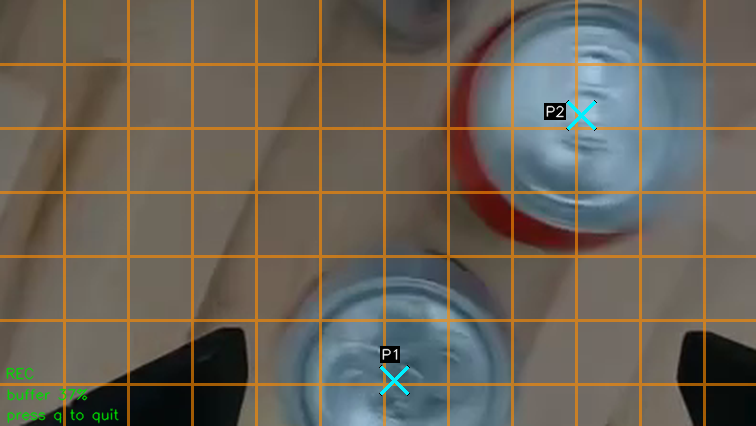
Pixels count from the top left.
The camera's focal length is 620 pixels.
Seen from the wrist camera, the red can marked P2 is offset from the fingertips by 3.0cm right.
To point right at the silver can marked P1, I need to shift 1.5cm left and 2.4cm down.
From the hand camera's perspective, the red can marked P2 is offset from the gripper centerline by 3.6cm up.
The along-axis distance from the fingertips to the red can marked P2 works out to 5.5cm.
